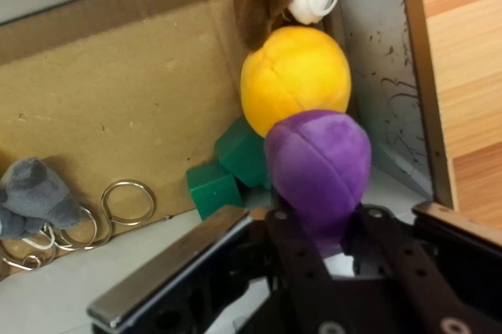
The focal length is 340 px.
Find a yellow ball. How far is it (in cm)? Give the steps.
Pixel: (294, 77)
Edge pixels: (241, 92), (346, 59)
Apparent size = √((346 − 241)² + (92 − 59)²) = 110 px
True size ≈ 5.9 cm
Depth = focal length × true size / apparent size = 340 × 5.9 / 110 = 18.2 cm
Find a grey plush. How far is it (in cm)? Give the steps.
Pixel: (32, 193)
Edge pixels: (22, 215), (40, 161)
Apparent size = √((40 − 22)² + (215 − 161)²) = 57 px
True size ≈ 3.5 cm
Depth = focal length × true size / apparent size = 340 × 3.5 / 57 = 20.9 cm
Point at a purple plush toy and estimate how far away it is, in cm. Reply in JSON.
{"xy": [317, 144], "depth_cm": 13.1}
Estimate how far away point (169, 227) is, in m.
0.250
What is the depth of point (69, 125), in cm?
23.0
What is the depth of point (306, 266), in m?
0.091
